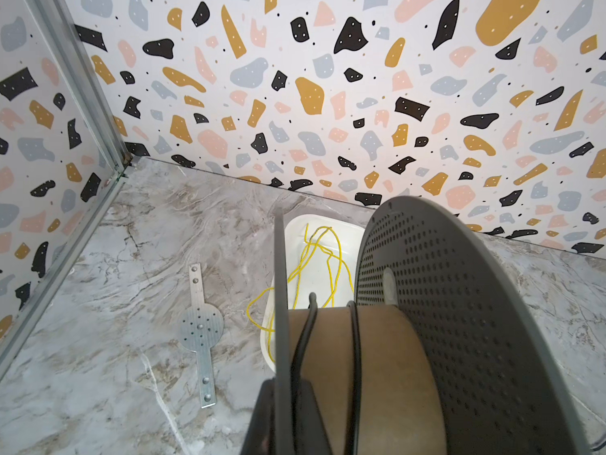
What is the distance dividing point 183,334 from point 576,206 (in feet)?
2.439

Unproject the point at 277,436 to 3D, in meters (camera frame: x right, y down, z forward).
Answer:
(-0.006, 0.045, 0.060)

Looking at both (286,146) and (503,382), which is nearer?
(503,382)

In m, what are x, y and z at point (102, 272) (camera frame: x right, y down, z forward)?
(-0.314, 0.067, 0.408)

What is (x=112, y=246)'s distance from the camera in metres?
0.435

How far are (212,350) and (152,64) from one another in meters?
0.417

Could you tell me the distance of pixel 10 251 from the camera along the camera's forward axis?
37.4 cm

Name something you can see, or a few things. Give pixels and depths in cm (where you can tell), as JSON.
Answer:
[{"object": "flat metal plate", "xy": [201, 327], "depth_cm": 38.7}, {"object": "core", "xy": [385, 366], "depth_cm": 11.4}, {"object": "thin yellow cord", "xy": [329, 254]}]

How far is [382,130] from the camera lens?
0.478m

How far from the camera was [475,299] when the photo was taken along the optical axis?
0.088 metres

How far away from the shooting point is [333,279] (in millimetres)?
472

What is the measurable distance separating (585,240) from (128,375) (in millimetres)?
898

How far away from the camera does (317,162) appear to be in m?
0.540

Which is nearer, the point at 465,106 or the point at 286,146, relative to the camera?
the point at 465,106

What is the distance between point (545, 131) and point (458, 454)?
1.725ft

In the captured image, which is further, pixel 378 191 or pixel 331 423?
pixel 378 191

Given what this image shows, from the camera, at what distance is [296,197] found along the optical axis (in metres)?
0.566

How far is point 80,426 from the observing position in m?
0.303
